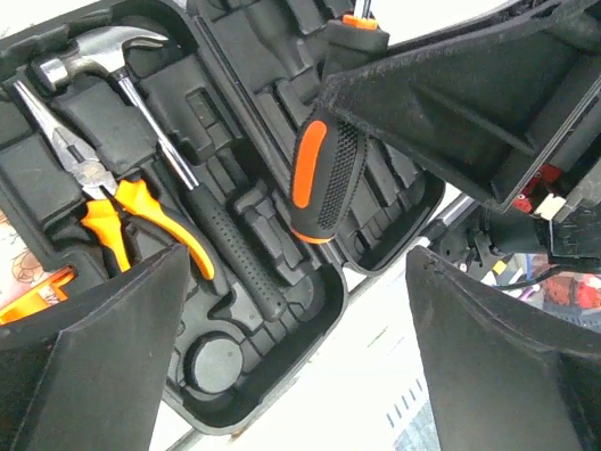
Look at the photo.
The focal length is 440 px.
Am I, at my fingertips, closer than 7.7 cm to the case at (231,90)? (yes/no)
Answer:
No.
how much distance between gripper fingers and the screwdriver at (330,154)
Measure in centimetres.
Answer:
About 4.5 cm.
The handle at (214,219): left or right of the hand?
Answer:
Left.
Give the straight-line distance between the hammer and the tool tip. Measure in centimetres.
Answer:
About 18.0 cm.
How far does the camera sit from the handle at (214,219)? Measure in centimetres.
Answer:
About 28.0 cm.
